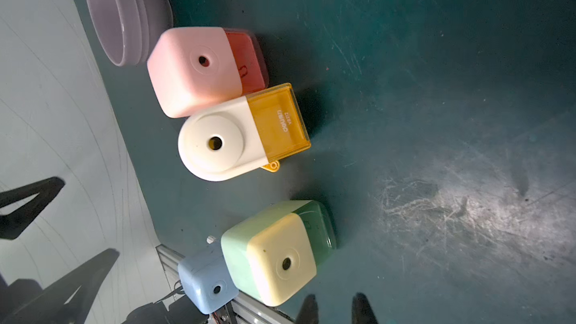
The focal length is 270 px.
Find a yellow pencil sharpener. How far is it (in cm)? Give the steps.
Position in the image: (239, 136)
Opposite edges: (181, 159), (302, 119)
Span in the image = √((302 − 181)² + (159 − 119)²) = 127 px
Actual span ≈ 8.4 cm
Depth = focal length × actual span / span in the image = 270 × 8.4 / 127 = 17.9 cm
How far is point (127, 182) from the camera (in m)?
0.72
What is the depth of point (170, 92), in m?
0.21
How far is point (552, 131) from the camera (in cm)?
13.2
